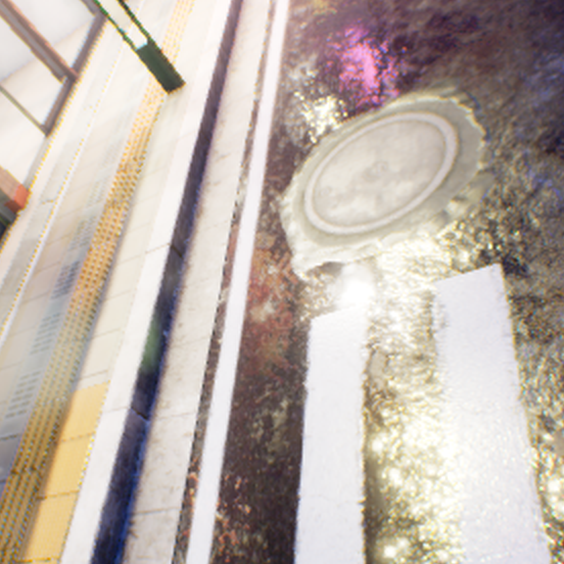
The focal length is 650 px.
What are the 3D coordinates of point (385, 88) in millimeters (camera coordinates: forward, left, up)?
(4907, -726, 1384)

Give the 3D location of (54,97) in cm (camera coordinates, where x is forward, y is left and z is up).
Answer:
(860, 305, 243)

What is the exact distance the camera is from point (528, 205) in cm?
352

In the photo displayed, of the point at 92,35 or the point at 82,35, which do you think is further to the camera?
the point at 82,35

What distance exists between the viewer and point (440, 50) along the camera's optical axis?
4.84 meters

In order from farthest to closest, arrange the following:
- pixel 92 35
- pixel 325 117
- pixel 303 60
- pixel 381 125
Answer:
pixel 92 35 → pixel 303 60 → pixel 325 117 → pixel 381 125

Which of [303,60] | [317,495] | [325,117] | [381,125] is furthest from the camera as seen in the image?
[303,60]

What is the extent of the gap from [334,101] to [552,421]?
10.5 ft

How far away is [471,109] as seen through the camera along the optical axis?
4.25 metres

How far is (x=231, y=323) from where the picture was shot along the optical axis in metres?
4.17

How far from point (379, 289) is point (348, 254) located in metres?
0.40

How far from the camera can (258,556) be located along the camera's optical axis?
119 inches

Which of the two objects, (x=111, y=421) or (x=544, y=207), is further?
(x=111, y=421)

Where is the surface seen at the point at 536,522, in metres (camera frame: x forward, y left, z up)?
(2.52, -0.95, -0.92)

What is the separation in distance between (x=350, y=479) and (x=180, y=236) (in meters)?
2.52

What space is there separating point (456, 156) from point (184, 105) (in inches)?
117

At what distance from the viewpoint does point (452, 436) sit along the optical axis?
291cm

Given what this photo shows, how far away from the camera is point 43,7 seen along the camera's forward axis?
983cm

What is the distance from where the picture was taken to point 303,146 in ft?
16.5

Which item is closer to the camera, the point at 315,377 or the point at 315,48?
the point at 315,377

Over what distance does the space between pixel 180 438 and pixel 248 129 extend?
2899 mm

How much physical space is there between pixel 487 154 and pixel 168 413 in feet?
7.93

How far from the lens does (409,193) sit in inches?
160
